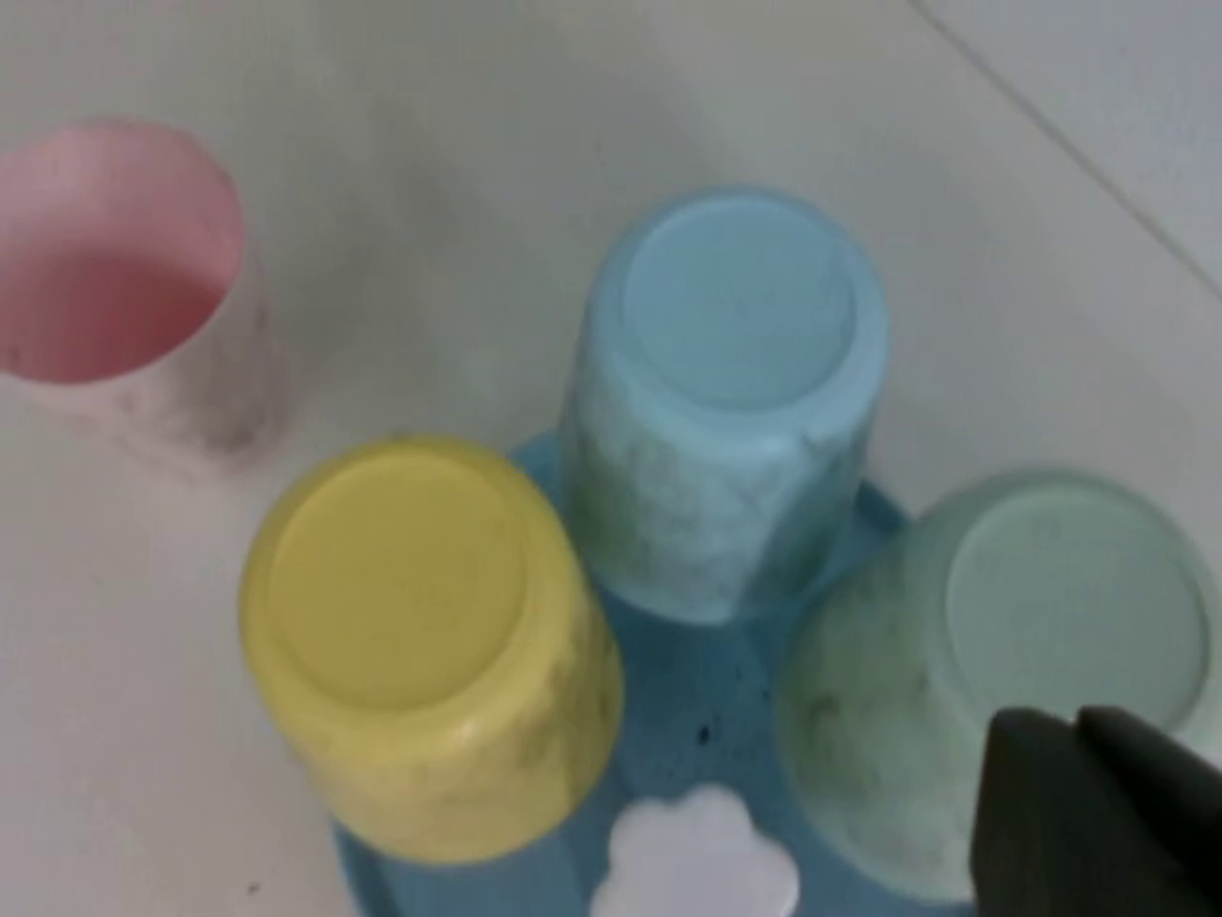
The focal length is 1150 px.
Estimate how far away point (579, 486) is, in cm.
26.9
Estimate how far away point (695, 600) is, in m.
0.28
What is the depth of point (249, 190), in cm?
40.5
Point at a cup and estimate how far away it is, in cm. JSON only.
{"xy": [134, 310], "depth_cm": 34.5}
